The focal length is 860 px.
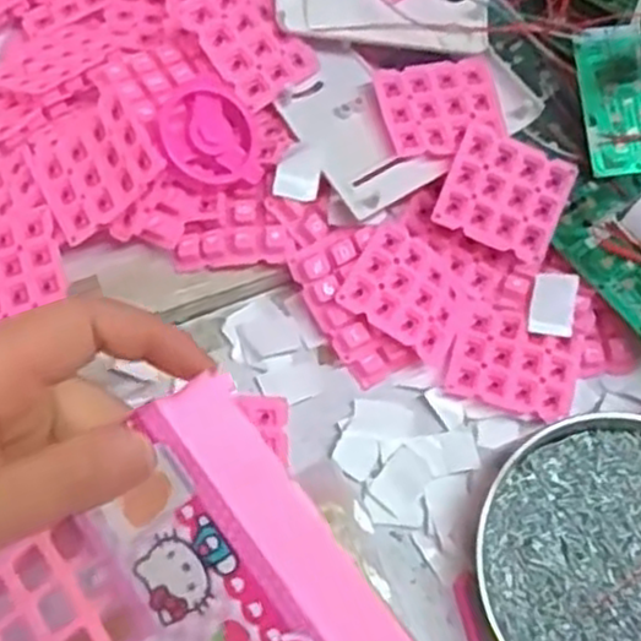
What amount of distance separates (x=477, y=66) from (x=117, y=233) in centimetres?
19.8

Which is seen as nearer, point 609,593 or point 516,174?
point 609,593

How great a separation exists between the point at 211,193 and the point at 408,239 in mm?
97

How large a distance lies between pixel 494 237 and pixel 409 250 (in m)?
0.04

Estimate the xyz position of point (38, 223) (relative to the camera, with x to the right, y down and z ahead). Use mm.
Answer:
(-130, -44, 402)

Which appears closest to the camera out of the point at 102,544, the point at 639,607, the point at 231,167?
the point at 102,544

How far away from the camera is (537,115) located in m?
0.45

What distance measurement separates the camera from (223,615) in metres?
0.23

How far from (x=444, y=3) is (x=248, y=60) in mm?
114

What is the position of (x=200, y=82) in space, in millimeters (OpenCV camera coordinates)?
(-57, -112, 416)

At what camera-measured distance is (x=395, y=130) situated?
0.43 metres

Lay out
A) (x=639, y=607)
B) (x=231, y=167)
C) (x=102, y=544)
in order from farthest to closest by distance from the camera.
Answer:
(x=231, y=167) > (x=639, y=607) > (x=102, y=544)

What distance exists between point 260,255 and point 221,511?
19.6cm

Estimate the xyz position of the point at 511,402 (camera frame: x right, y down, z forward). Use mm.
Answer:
(91, 39, 411)

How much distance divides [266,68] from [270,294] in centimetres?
11.0

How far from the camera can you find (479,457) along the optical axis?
410 mm

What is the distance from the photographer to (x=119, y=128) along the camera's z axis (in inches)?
15.64

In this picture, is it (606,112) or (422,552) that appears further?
(606,112)

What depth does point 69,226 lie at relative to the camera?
0.40 metres

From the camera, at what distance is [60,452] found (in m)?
0.24

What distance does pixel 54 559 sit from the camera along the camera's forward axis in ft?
0.84

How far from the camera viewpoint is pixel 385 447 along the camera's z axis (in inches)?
16.04

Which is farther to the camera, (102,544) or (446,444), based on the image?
(446,444)
